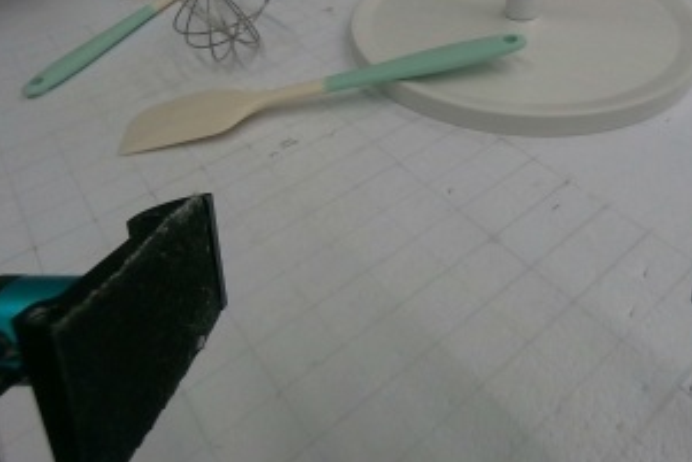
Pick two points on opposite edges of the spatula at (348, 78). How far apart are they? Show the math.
Physical size ≈ 20.7 cm
Edge pixels: (125, 134), (520, 35)
Apparent size = √((520 - 125)² + (134 - 35)²) = 407 px
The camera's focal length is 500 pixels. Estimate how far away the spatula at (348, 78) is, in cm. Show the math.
Depth = focal length · physical size / apparent size = 500 · 20.7 / 407 = 25.4 cm
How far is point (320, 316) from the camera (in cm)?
17.3
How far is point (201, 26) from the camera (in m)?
0.34
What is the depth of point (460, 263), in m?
0.19
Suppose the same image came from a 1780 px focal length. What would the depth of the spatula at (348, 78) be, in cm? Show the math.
Depth = focal length · physical size / apparent size = 1780 · 20.7 / 407 = 90.5 cm
